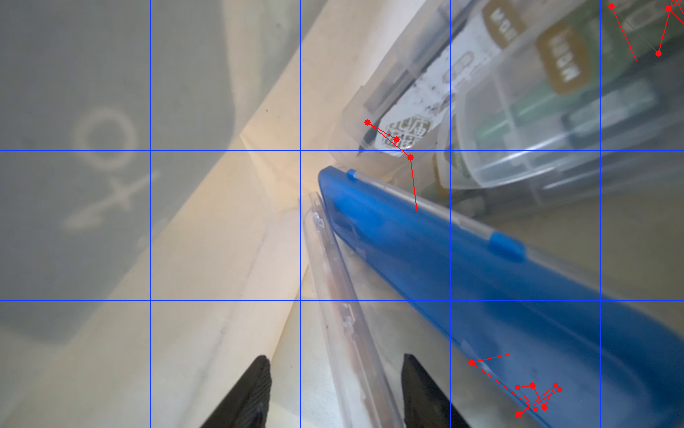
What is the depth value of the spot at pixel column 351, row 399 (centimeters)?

~9.4cm

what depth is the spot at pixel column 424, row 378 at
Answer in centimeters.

~7.6cm

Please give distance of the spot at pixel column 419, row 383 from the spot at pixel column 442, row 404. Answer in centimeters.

~0.9cm

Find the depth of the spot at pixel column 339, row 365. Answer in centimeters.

~10.2cm

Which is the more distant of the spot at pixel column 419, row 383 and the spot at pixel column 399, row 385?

The spot at pixel column 399, row 385

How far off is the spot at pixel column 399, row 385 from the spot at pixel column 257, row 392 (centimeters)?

~10.8cm

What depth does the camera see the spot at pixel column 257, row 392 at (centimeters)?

~7.4cm

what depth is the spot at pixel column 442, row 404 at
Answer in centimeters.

~6.6cm

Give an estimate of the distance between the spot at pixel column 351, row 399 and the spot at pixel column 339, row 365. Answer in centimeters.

~1.3cm

